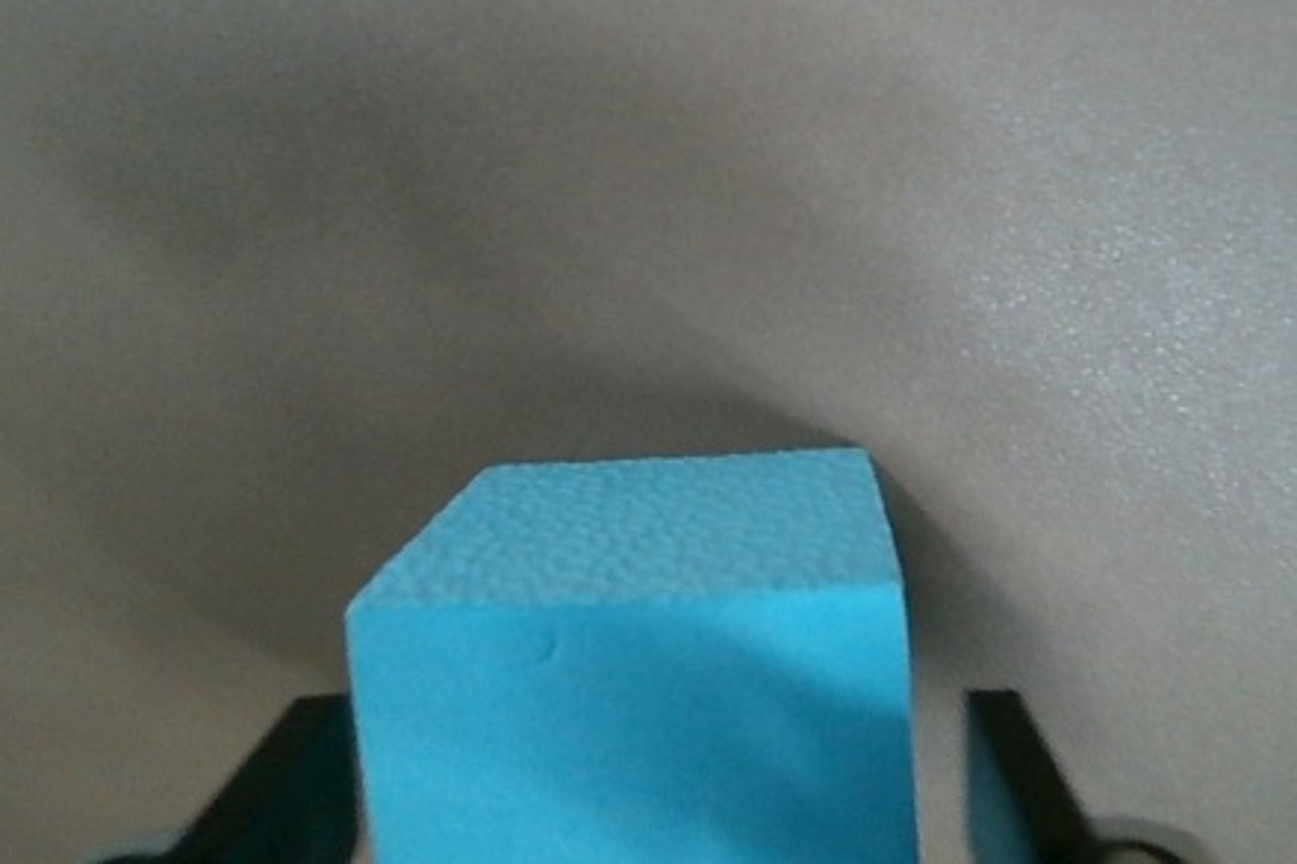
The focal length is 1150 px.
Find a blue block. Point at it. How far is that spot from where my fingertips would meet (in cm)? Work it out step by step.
Where the fingertips would meet: pixel (662, 717), depth: about 16.4 cm
Blue block: pixel (629, 667), depth: about 11.4 cm
Forward = object depth - fingertip depth = 11.4 - 16.4 = -5.0 cm
Right of the fingertips: about 0.0 cm
Down from the fingertips: about -2.3 cm
Distance = sqrt(forward^2 + right^2 + down^2) = sqrt((-5.0)^2 + 0.0^2 + (-2.3)^2) = 5.5 cm
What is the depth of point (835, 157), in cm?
16.8
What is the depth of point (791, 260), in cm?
17.0
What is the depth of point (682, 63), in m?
0.17
